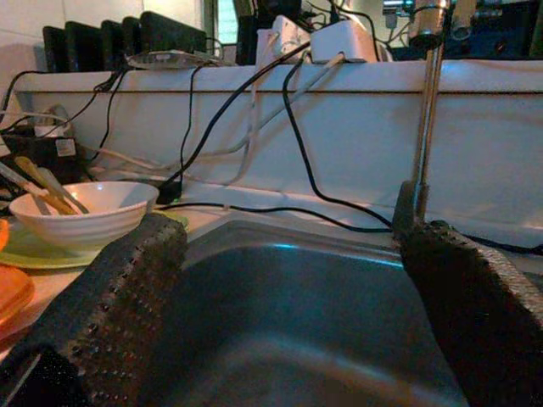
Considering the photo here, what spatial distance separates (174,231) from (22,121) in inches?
34.64

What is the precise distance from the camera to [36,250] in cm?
40.1

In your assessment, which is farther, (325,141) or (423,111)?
(325,141)

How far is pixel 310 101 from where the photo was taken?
1.613ft

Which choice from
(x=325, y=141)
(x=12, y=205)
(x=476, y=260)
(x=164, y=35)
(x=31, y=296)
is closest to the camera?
(x=476, y=260)

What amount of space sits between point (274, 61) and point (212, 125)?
13.1 centimetres

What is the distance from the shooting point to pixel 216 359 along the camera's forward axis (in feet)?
1.47

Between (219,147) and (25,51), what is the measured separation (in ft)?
1.99

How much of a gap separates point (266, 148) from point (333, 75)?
0.499 feet

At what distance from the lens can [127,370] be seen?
0.07 meters

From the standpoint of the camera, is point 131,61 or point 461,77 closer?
point 461,77

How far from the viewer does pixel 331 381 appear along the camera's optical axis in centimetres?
44.0

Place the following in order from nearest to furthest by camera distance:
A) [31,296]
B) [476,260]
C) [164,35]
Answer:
[476,260] < [31,296] < [164,35]

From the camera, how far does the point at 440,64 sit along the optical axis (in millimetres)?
374

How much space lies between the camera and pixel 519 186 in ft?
1.36

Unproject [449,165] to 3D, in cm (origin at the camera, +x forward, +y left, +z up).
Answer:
(44.3, -23.5, 4.3)

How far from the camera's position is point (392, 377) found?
42.5 centimetres

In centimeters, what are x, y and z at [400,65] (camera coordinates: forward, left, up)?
(41.9, -16.2, 16.4)

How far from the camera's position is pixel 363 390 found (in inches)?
16.73

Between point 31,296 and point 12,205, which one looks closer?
point 31,296

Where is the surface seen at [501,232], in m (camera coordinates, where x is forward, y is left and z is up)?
(0.430, -0.295, -0.044)

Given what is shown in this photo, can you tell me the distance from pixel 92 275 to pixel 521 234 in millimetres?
498

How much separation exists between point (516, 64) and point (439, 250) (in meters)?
0.40
